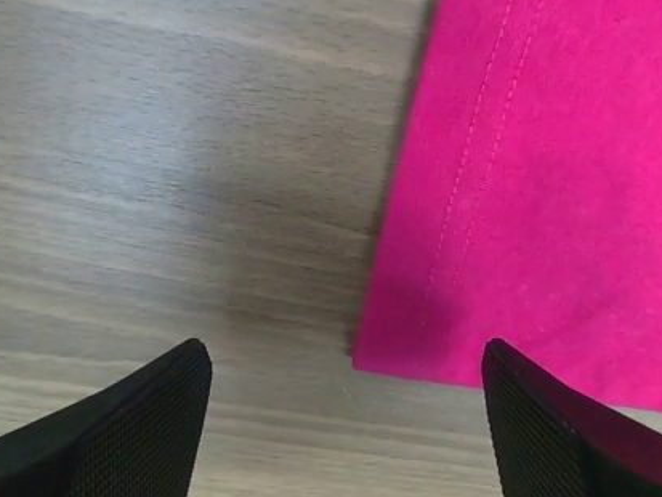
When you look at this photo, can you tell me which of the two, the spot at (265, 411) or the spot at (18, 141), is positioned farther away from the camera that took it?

the spot at (265, 411)

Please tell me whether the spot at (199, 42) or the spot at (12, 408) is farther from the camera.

the spot at (12, 408)

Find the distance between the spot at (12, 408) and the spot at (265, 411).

70 mm

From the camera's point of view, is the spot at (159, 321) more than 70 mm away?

yes

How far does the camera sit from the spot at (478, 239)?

153 mm

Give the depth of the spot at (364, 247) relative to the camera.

156 mm

